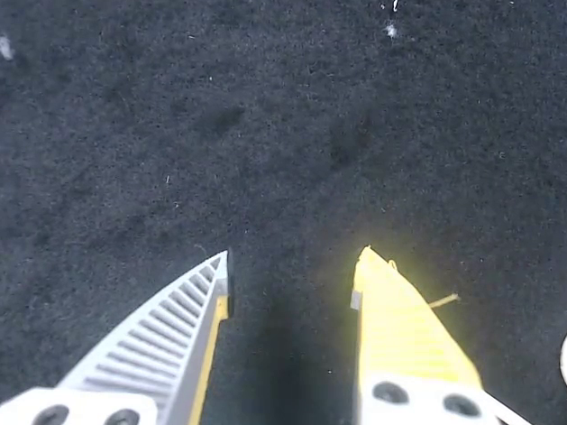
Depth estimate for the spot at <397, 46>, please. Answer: 19.6 cm
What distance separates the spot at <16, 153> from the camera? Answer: 15.5 cm
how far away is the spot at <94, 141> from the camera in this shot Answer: 16.1 cm
